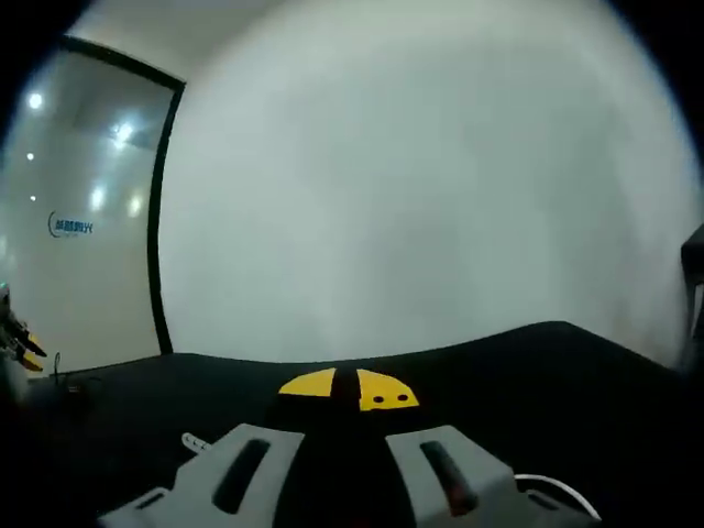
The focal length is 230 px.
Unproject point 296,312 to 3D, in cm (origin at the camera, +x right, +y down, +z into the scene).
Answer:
(-11.6, 11.0, 48.4)

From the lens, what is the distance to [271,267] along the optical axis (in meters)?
0.509

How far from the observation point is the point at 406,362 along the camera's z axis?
347 millimetres

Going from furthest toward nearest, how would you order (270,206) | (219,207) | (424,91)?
(219,207), (270,206), (424,91)

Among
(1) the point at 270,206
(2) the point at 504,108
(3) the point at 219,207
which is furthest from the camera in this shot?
(3) the point at 219,207

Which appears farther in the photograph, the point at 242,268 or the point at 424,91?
the point at 242,268

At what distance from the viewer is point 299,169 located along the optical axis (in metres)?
0.482

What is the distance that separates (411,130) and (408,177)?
104 mm

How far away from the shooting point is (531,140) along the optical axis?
296 mm

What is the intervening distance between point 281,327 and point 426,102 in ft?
1.913

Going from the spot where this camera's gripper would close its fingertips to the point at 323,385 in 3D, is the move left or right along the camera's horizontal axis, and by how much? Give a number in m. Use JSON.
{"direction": "left", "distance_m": 0.023}

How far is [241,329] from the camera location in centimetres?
54.9

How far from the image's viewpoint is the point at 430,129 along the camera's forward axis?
37.5cm

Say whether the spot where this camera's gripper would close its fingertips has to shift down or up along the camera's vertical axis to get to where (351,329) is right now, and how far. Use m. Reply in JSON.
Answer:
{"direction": "down", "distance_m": 0.076}

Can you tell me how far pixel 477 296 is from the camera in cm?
35.2

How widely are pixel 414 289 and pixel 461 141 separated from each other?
0.962 ft

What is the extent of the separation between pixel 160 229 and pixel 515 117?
1250 mm

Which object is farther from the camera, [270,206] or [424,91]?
[270,206]

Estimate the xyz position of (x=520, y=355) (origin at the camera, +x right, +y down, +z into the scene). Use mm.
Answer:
(223, 123, 224)

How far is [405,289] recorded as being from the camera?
1.315 feet

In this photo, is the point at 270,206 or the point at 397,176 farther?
the point at 270,206

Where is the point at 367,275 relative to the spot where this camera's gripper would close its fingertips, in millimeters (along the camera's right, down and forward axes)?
(21, -30, 299)

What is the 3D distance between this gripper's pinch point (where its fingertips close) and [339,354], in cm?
34.8

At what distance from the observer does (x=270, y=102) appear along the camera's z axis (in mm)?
529

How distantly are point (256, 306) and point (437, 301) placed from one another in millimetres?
408

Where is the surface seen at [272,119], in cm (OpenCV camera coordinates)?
(-21.3, -38.9, 52.1)

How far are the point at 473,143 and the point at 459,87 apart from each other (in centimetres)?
14.8
